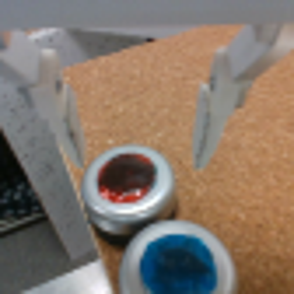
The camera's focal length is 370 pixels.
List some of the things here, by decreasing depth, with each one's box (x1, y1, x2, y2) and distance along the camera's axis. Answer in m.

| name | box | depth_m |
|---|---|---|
| silver jar with blue lid | [80, 144, 175, 238] | 0.251 |
| silver jar with blue lid | [119, 220, 238, 294] | 0.209 |

